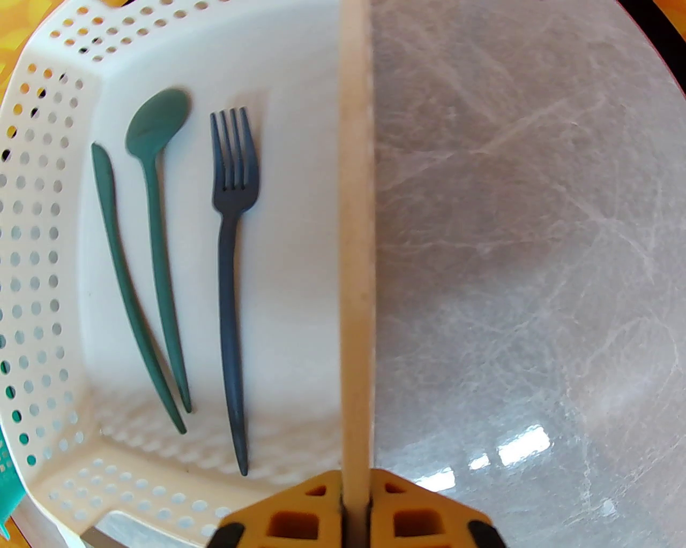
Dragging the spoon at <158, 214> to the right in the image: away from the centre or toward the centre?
Toward the centre.
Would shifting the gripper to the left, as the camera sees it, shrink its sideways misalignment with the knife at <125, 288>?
Yes.
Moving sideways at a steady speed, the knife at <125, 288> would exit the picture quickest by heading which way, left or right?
Left.
